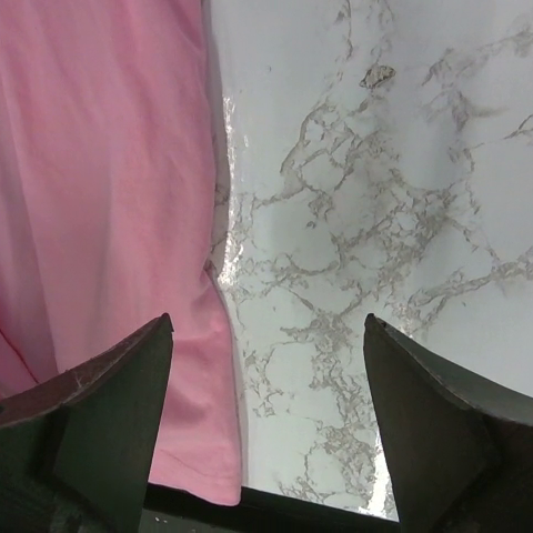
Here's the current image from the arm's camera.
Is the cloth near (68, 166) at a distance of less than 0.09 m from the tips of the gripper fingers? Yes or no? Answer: No
